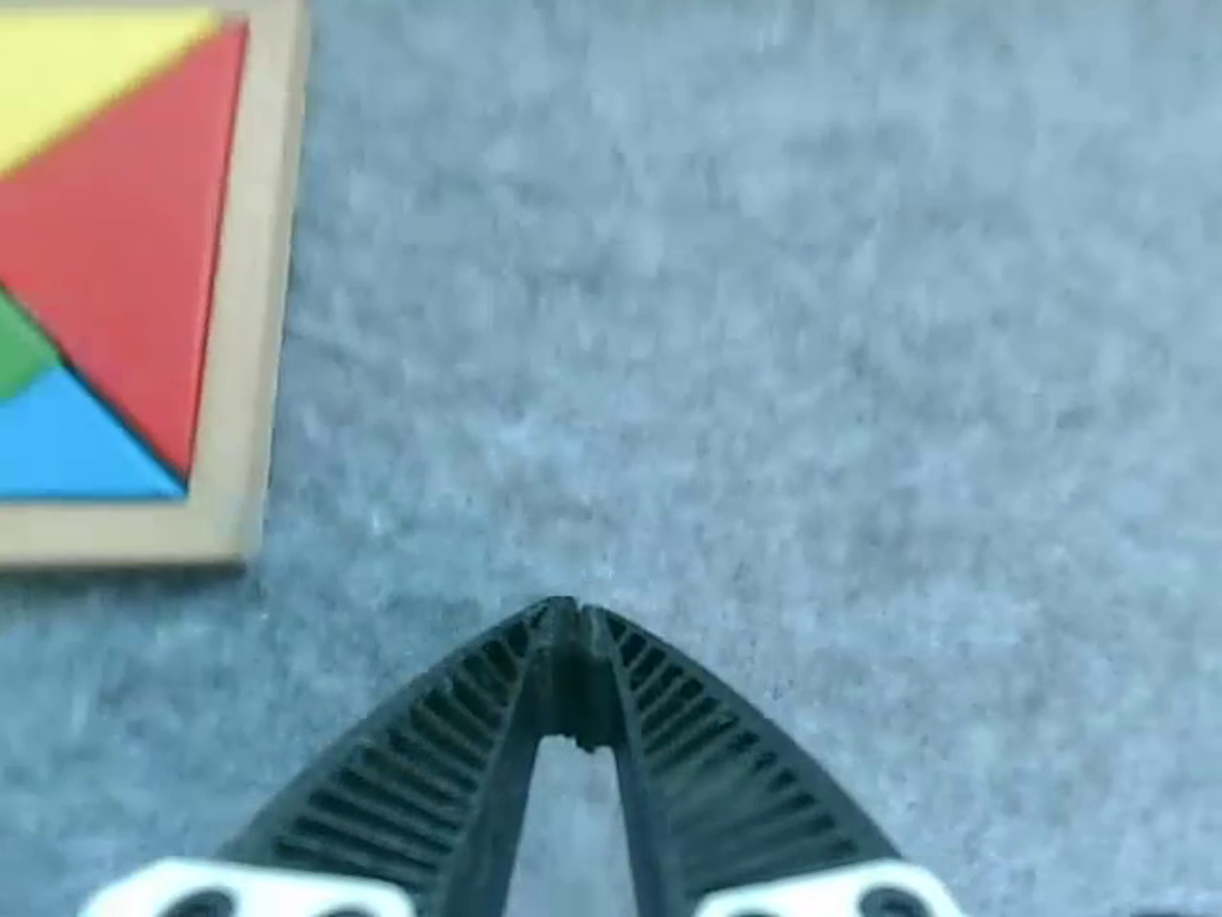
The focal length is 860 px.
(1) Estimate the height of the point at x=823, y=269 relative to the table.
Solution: It's 0.0 in up.
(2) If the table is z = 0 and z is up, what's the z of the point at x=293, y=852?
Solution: It's 2.3 in up.
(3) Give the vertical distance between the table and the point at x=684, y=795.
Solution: Its height is 2.0 in.
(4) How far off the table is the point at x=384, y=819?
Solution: It's 2.1 in up.
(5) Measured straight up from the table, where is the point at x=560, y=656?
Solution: It's 1.2 in up.
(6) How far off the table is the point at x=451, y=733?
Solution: It's 1.8 in up.
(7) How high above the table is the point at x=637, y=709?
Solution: It's 1.6 in up.
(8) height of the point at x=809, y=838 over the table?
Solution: It's 2.2 in up.
